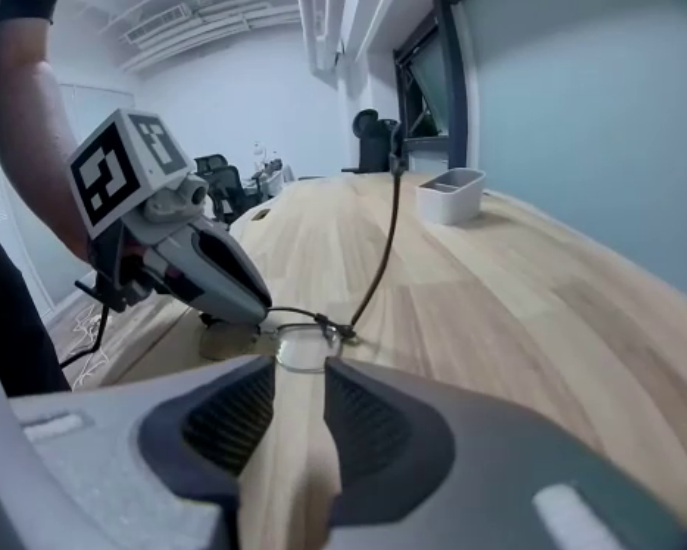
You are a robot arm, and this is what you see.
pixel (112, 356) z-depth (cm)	14.7
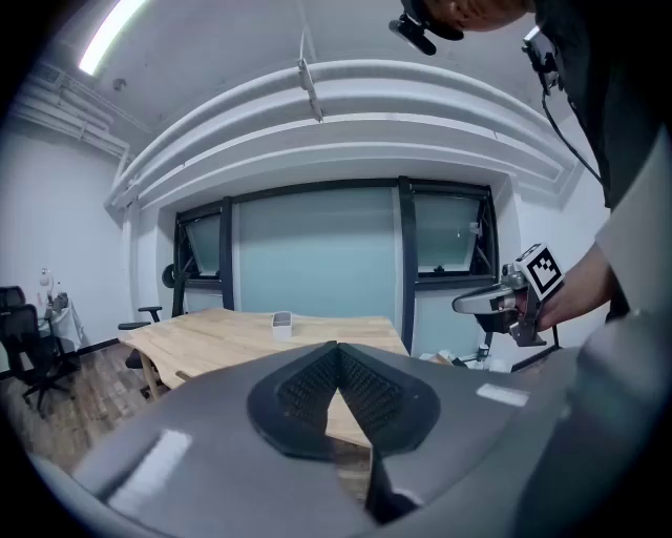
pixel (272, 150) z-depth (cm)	107.8
